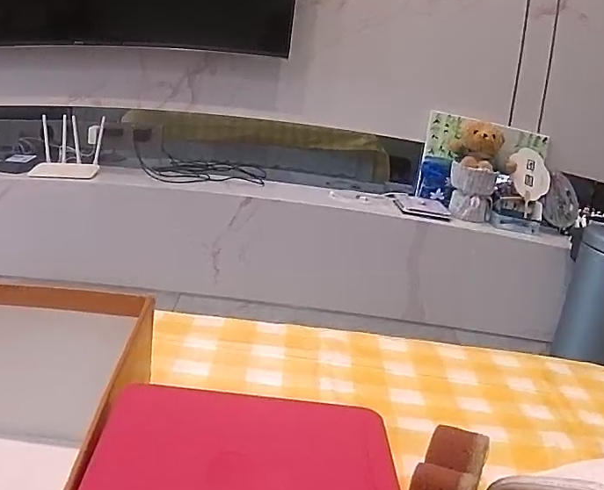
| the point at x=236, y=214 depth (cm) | 176.8 |
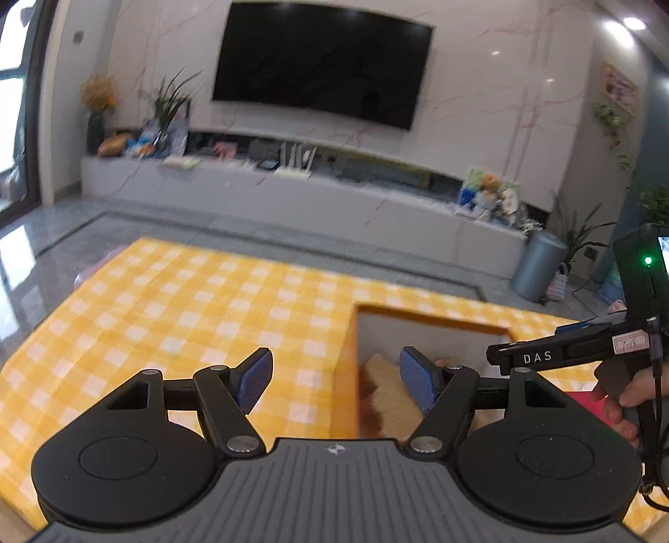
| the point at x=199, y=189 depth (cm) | 168.2 |
